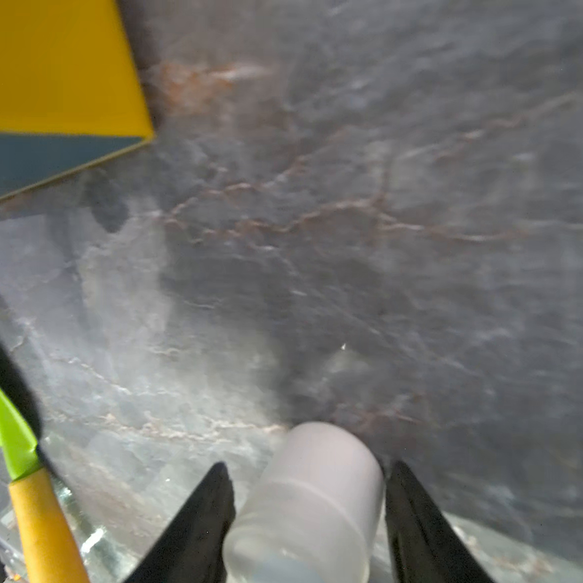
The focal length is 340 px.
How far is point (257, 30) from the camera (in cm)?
7.0
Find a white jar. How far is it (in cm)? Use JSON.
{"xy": [299, 542], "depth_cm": 7.3}
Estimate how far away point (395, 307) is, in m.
0.08
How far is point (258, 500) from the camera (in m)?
0.08
